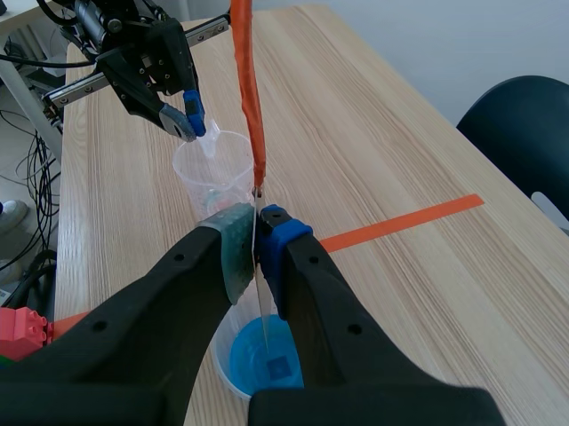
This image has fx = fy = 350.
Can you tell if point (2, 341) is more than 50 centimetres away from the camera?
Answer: No.
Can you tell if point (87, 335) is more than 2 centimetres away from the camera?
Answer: Yes.
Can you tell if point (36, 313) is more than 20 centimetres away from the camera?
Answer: Yes.
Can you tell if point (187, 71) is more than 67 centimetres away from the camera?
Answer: No.
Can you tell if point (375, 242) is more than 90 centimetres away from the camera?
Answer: No.
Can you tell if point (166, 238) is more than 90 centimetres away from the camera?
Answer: No.
